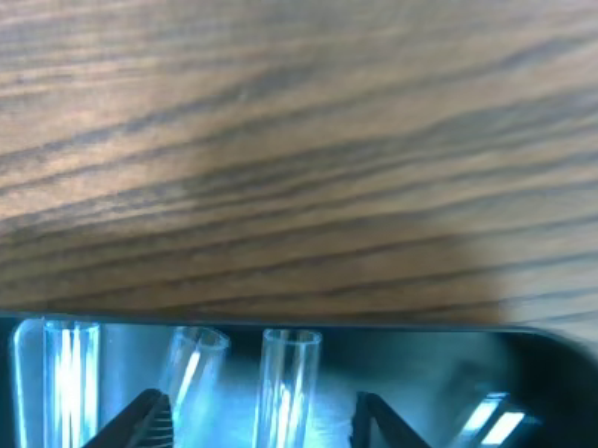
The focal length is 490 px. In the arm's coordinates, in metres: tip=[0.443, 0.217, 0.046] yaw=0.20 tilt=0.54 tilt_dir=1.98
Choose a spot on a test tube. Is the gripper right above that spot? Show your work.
Test tube: at (293, 346)
Going straight down, the gripper lands at: (298, 354)
Error right in the image: about -0.002 m
Error up in the image: about 0.002 m
Image right, in the arm's axes = (cos(yaw), sin(yaw)) = (cos(0.20), sin(0.20)) = (0.980, 0.199)
Image up, in the arm's axes = (-sin(yaw), cos(yaw)) = (-0.199, 0.980)
Move = error right * image right + error up * image up = -0.002 * (0.980, 0.199) + 0.002 * (-0.199, 0.980) = (-0.002, 0.002) m
Goal = tip + move = (0.443, 0.217) + (-0.002, 0.002) = (0.441, 0.219) m
Length of the move = sqrt((-0.002)^2 + 0.002^2) = 0.003 m
Lined up (within 0.02 m)? 0.003 < 0.02, so yes
